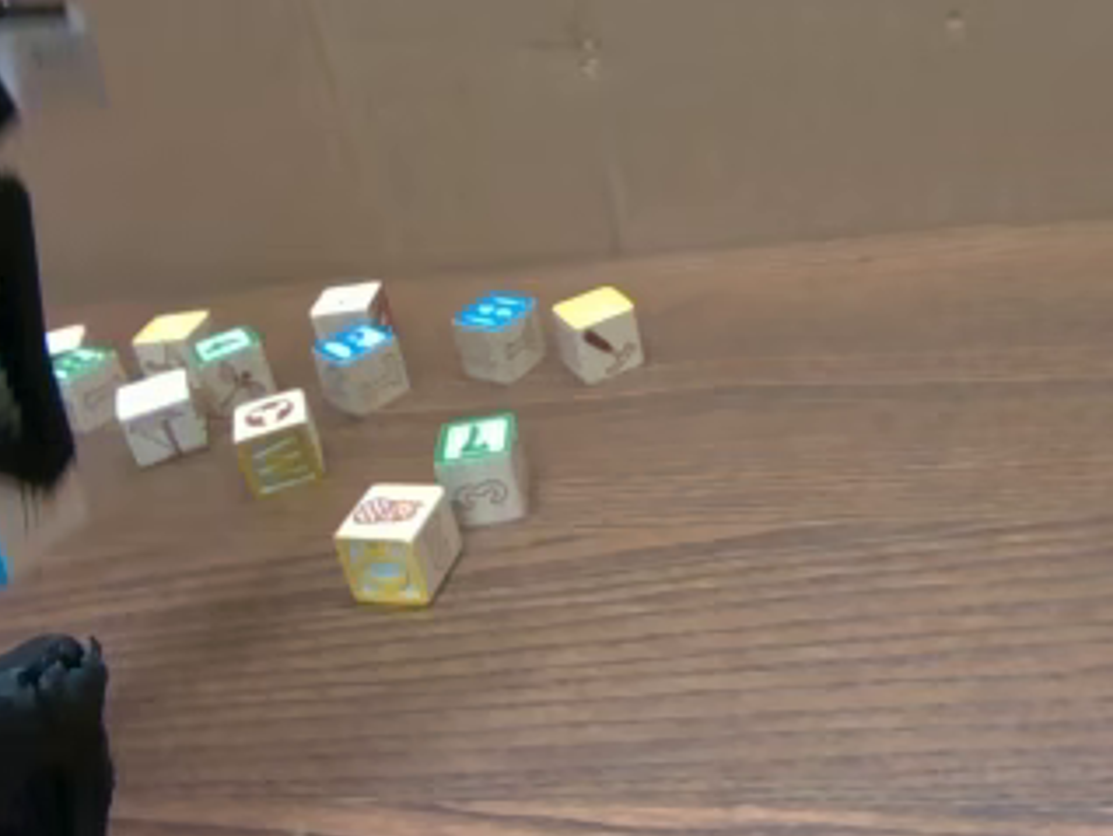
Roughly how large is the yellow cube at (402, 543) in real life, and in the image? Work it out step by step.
Real span ≈ 4.3 cm
Endpoints: (337, 543), (460, 543)
Span in pixels = 460 − 337 = 123 px
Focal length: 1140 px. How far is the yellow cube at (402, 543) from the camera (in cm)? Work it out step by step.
Depth = focal length × real span ÷ span in pixels = 1140 × 4.3 ÷ 123 = 39.9 cm
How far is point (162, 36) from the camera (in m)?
0.645
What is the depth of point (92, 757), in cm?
9.0
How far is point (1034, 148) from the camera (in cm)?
59.9
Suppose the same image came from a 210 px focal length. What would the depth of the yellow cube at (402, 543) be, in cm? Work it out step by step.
Depth = focal length × real span ÷ span in pixels = 210 × 4.3 ÷ 123 = 7.3 cm
